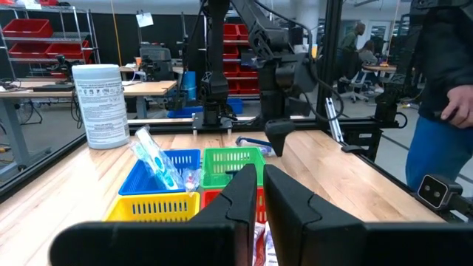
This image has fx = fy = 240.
[request] How far must you still advance to be level with the blue basket located at column 140, row 184? Use a full sentence.
[reply] Looking down the gripper's axis, the fingertips are behind the blue basket located at column 140, row 184 by 24.1 cm.
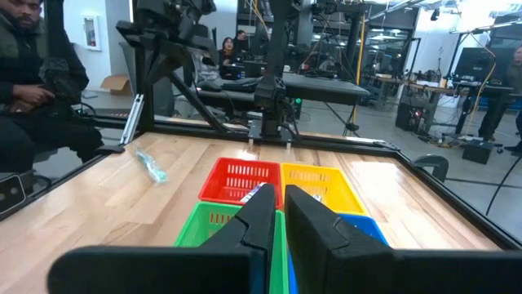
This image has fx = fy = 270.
[request] How far must you still advance to be level with the red basket located at column 236, row 175? Use a full sentence.
[reply] Looking down the gripper's axis, the fingertips are behind the red basket located at column 236, row 175 by 34.5 cm.
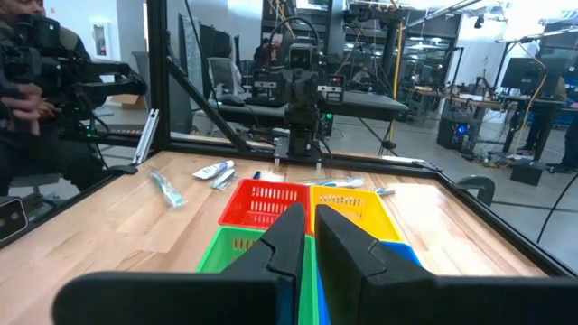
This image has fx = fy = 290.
[request] How far must you still advance to be level with the red basket located at column 262, row 199? Use a full sentence.
[reply] Looking down the gripper's axis, the fingertips are behind the red basket located at column 262, row 199 by 34.3 cm.
